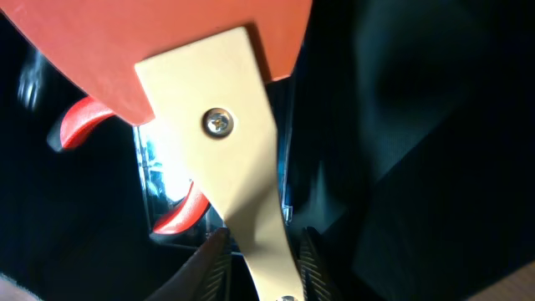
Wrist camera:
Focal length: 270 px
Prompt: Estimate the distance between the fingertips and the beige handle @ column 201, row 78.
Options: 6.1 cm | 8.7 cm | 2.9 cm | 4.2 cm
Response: 6.1 cm

